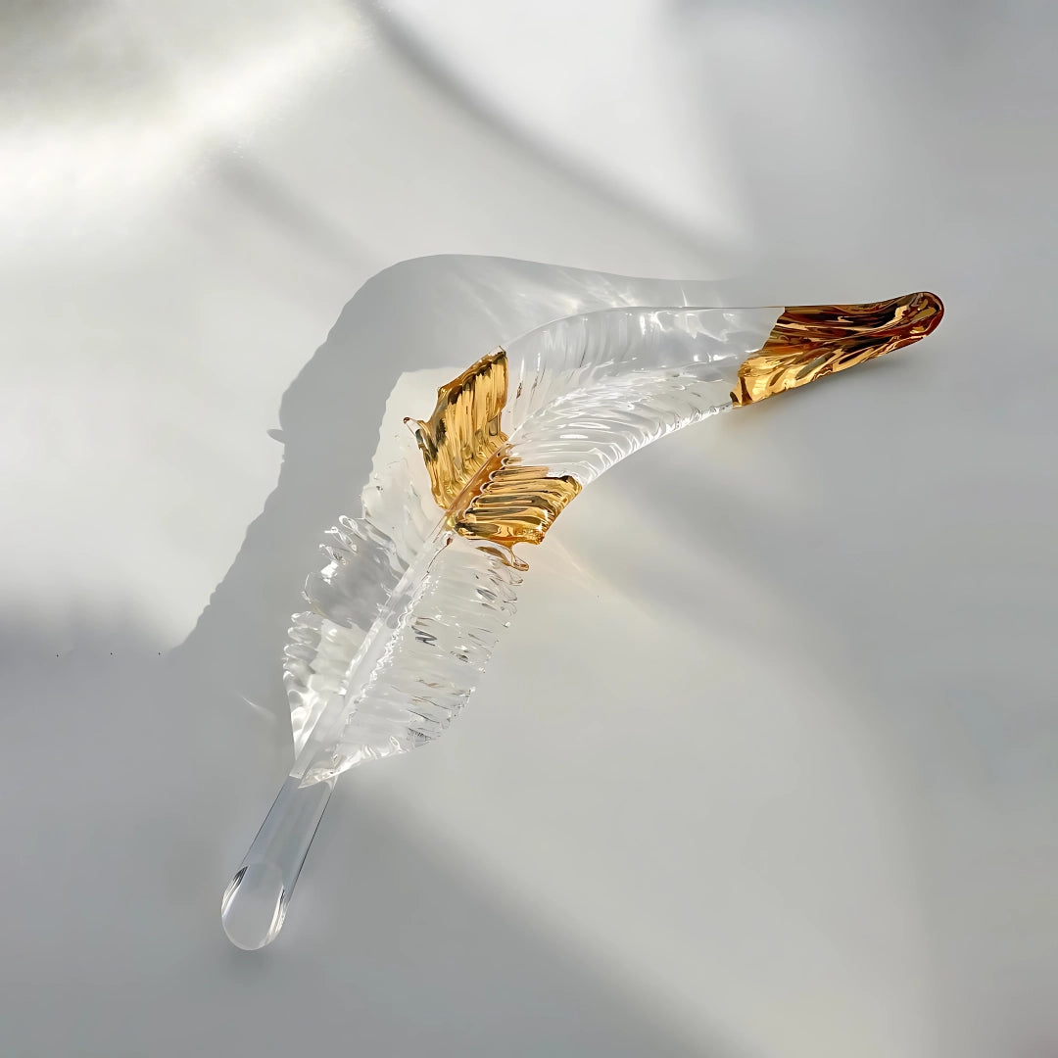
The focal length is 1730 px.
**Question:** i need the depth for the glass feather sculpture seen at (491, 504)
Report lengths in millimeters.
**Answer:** 519

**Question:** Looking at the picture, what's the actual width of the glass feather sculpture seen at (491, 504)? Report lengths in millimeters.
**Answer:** 58

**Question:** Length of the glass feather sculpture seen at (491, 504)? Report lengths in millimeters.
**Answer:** 280

